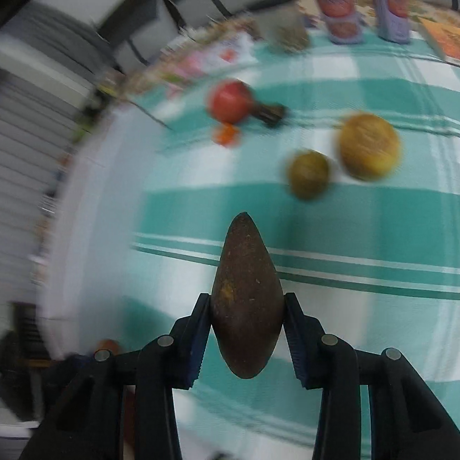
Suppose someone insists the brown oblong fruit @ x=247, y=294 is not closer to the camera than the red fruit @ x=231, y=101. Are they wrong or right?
wrong

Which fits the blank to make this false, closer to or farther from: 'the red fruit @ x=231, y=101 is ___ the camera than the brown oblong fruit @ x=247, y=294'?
closer to

